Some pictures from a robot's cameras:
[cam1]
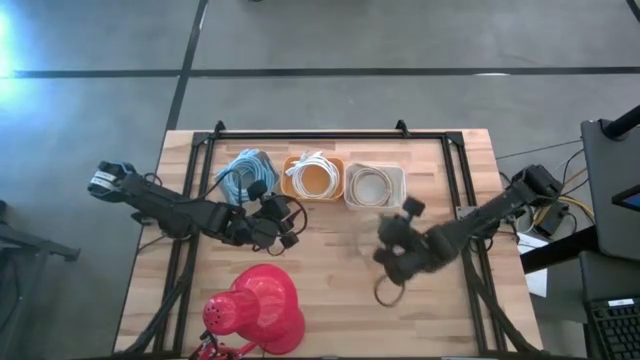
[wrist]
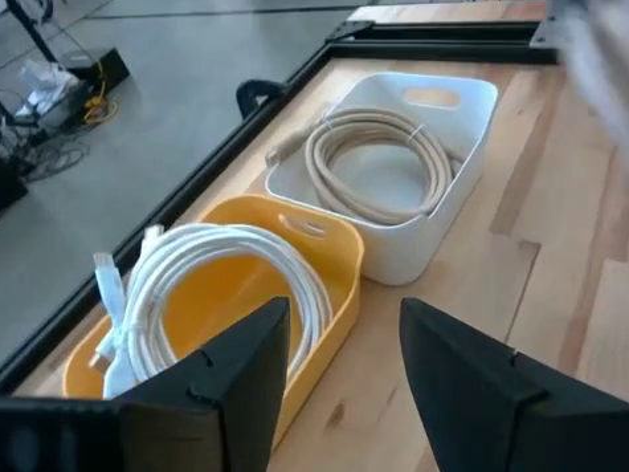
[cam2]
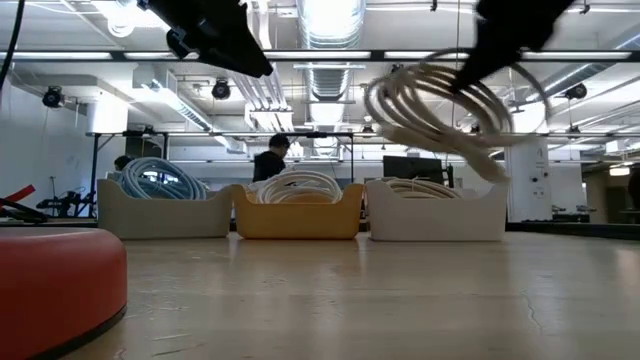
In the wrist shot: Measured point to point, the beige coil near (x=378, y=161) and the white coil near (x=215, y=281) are 221 millimetres apart.
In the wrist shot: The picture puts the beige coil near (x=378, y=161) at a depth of 472 millimetres.
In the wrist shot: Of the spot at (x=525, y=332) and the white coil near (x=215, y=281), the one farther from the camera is the white coil near (x=215, y=281).
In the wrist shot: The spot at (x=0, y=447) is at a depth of 34 millimetres.
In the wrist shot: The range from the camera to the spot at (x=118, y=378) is 270 millimetres.
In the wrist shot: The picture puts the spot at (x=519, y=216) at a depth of 385 millimetres.
